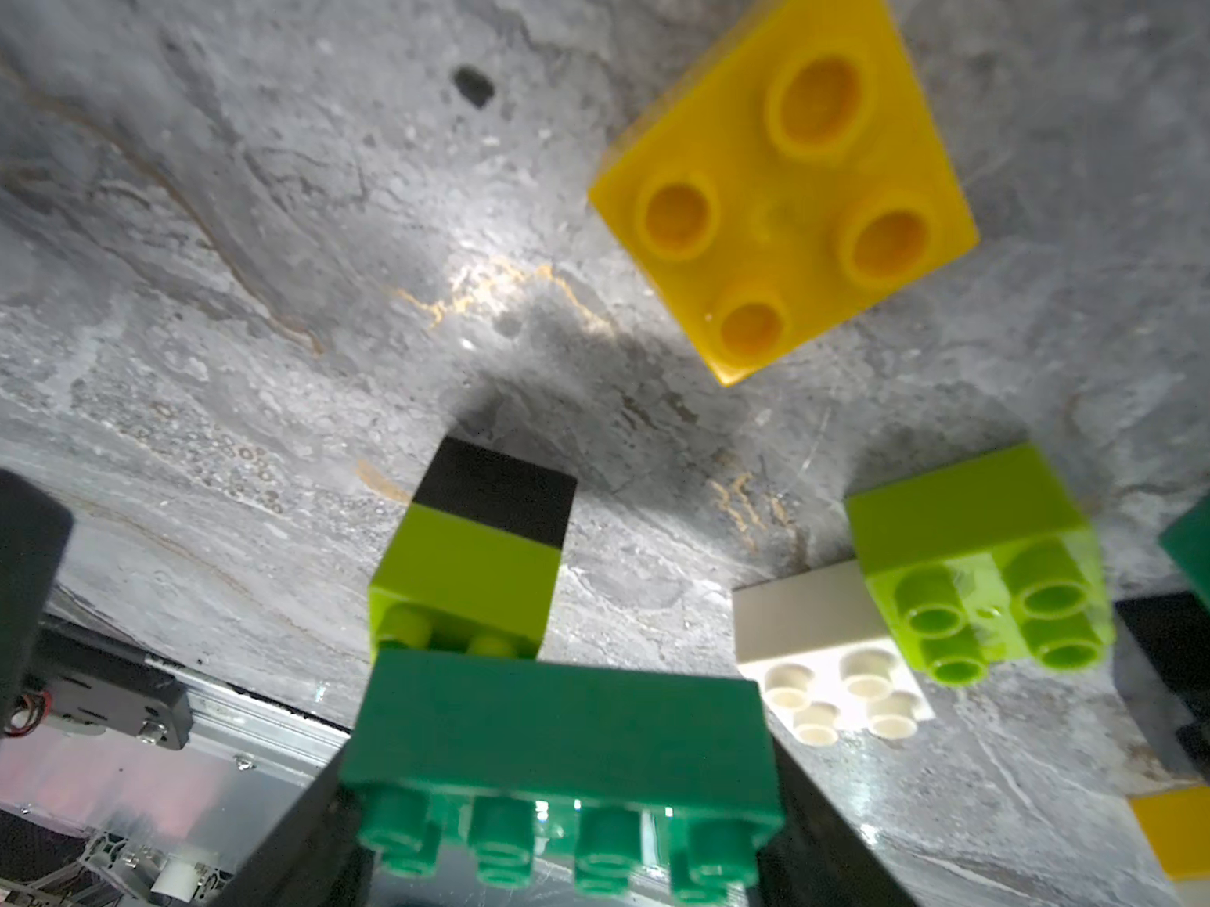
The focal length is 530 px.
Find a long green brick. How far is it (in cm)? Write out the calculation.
Position in the image: (500, 754)
Edges: (345, 757), (779, 797)
Size in pixels = sqrt((779 - 345)^2 + (797 - 757)^2) = 436 px
Real size ≈ 5.9 cm
Depth = focal length * real size / size in pixels = 530 * 5.9 / 436 = 7.2 cm
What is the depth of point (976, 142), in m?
0.068
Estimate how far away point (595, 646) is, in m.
0.157
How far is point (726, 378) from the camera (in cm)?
7.3
